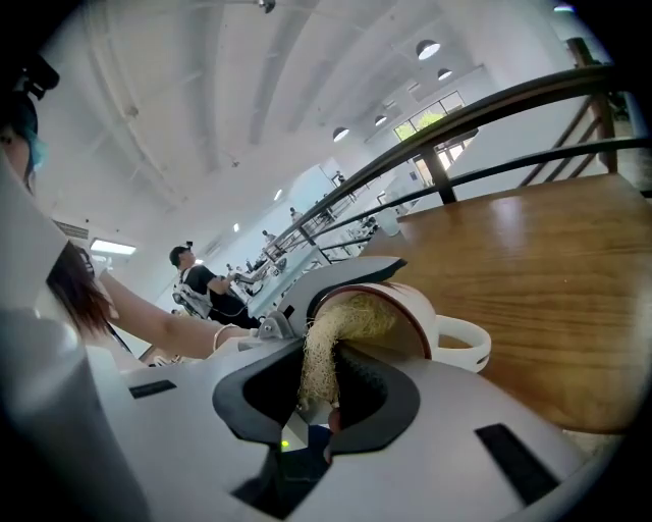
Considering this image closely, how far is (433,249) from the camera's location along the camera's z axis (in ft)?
1.266

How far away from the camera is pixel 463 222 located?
363 mm

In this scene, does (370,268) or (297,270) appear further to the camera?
(297,270)

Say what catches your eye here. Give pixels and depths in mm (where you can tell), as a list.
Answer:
- cup (420, 307)
- scrubber (331, 342): 91 mm
- railing (489, 113)

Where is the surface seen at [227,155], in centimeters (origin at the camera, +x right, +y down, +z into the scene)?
(-218.6, -245.2, 280.2)

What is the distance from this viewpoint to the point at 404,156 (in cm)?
51.2

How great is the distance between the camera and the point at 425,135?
1.298 ft

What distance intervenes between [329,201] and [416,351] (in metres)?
1.038

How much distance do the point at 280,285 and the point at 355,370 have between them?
1.143 m

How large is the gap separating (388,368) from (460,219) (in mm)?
540

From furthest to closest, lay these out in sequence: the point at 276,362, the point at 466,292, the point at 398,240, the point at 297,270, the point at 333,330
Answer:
the point at 297,270
the point at 398,240
the point at 466,292
the point at 333,330
the point at 276,362

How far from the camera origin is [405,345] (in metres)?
0.090

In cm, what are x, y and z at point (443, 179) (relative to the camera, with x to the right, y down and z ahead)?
(47.8, -32.5, 47.6)

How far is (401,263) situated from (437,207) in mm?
613

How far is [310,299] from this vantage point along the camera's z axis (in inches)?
4.42

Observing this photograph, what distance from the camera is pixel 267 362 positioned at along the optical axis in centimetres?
6.7

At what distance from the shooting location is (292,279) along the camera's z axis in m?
1.204

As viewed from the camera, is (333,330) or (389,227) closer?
(333,330)
